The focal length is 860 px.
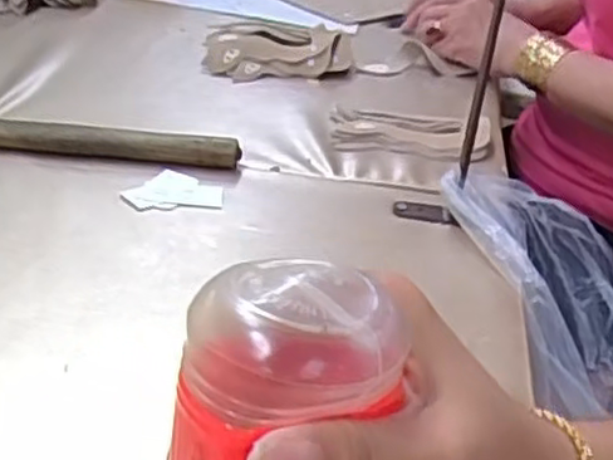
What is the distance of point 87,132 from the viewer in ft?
1.99

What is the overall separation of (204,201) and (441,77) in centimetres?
35.4

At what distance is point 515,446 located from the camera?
238 millimetres

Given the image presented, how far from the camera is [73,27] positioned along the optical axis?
0.85 meters

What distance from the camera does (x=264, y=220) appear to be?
567mm

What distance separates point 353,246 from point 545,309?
12.5cm

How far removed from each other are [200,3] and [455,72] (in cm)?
30.3

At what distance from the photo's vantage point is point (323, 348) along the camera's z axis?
0.18m

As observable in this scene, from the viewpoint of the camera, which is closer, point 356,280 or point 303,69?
point 356,280

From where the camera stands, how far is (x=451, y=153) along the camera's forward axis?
2.210ft

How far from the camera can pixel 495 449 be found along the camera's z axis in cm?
22.2

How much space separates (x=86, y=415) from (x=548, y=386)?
0.29 meters

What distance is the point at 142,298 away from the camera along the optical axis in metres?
0.47

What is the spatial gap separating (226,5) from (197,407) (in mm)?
826

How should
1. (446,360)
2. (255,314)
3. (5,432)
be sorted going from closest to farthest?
(255,314), (446,360), (5,432)

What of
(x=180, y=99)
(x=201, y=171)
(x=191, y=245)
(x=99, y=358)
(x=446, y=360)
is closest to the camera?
(x=446, y=360)

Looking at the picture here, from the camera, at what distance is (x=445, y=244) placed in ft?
1.88

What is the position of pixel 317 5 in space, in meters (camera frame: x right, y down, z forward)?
(0.012, -0.259, 1.003)

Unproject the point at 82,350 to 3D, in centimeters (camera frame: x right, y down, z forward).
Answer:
(-11.3, 6.0, 42.7)

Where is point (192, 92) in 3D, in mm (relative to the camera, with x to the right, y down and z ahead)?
(-98, -118, 741)

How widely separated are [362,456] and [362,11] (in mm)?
860

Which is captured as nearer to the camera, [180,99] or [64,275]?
[64,275]

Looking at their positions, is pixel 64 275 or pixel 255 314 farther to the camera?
pixel 64 275
